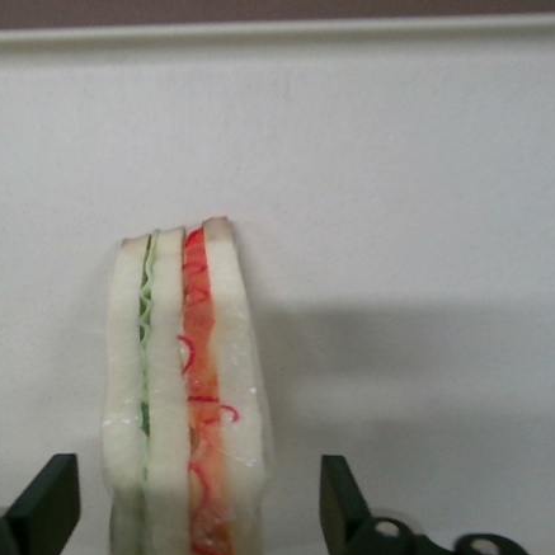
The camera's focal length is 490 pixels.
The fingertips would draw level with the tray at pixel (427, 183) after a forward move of 6.1 centimeters.
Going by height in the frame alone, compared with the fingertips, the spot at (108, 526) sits lower.
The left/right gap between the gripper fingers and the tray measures 9.2 centimeters right.
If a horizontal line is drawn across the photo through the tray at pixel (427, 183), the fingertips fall below it.
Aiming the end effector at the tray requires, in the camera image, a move up.
